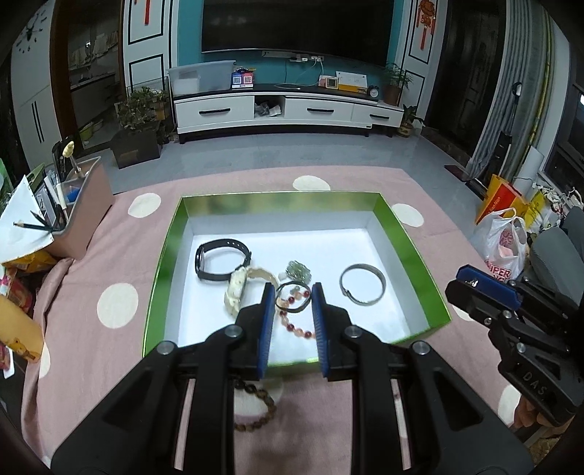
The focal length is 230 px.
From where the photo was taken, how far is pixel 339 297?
26.1 cm

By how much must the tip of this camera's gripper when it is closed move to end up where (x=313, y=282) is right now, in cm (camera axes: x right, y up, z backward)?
(2.7, -2.9, -14.4)

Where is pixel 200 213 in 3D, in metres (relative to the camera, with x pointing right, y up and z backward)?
(-0.122, 0.024, -0.284)

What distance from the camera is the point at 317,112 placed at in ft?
5.382

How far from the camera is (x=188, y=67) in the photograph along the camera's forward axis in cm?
112.1

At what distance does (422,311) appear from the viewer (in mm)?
209

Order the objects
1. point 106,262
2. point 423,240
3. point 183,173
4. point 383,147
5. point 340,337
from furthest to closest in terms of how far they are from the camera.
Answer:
point 383,147 > point 183,173 > point 423,240 > point 106,262 > point 340,337

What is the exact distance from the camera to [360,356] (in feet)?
0.215

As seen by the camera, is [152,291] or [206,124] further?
[206,124]

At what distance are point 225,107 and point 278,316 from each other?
64.12 inches

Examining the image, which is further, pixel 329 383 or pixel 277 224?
pixel 277 224

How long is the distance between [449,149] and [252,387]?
2.826m

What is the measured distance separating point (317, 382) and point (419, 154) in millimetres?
2258

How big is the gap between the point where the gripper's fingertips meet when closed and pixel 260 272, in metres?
0.127

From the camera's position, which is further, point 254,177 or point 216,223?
point 254,177

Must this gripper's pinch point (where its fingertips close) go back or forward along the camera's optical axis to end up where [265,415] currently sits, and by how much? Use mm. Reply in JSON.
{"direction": "forward", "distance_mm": 28}

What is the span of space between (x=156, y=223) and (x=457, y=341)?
0.491m

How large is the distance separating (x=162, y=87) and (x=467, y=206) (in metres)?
2.598

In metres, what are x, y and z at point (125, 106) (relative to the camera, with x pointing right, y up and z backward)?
(-1.264, 0.948, -1.147)

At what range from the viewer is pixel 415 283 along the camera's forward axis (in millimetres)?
227

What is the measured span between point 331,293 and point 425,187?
1.507 m

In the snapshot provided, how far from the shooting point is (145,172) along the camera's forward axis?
1243 mm

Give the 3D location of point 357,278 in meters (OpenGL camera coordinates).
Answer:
(0.086, -0.062, -0.282)

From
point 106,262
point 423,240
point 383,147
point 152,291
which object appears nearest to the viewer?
point 152,291

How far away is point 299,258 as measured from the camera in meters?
0.300

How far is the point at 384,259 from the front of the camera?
29.6cm

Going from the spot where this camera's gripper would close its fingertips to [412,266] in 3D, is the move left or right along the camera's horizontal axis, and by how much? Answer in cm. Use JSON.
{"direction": "right", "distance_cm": 14.1}
